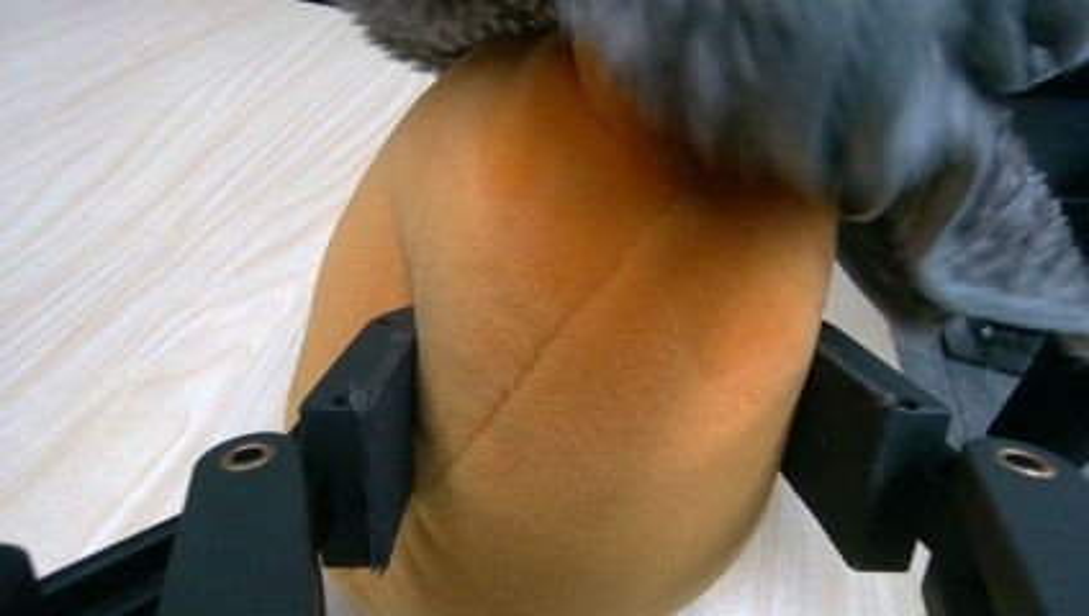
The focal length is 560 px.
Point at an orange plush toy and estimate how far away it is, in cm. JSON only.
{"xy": [609, 273], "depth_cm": 7.2}
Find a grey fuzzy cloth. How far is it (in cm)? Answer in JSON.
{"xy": [830, 93], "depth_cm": 5.9}
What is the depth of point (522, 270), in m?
0.074
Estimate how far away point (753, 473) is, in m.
0.080
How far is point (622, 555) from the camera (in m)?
0.076
